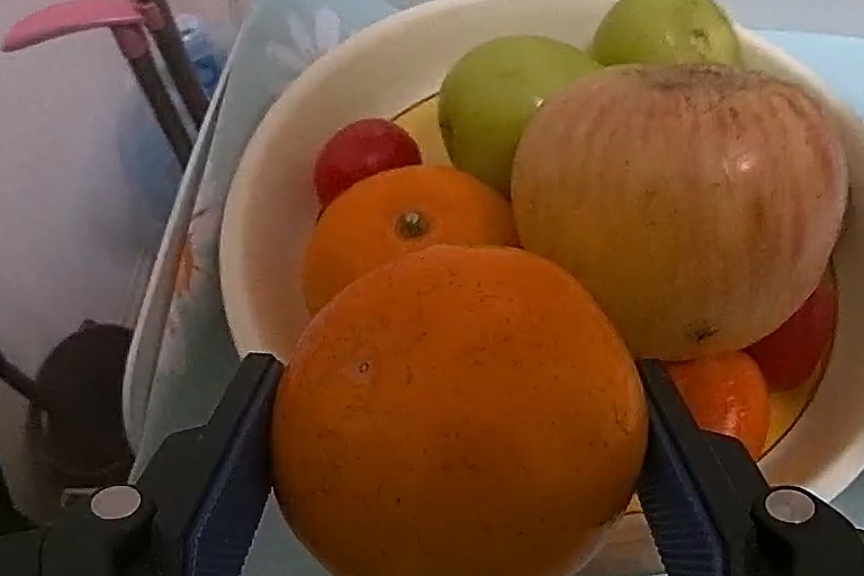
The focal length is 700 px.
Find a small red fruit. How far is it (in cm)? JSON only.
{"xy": [370, 146], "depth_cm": 19.6}
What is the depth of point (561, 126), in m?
0.133
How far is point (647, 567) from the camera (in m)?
0.120
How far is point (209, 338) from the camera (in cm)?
16.5
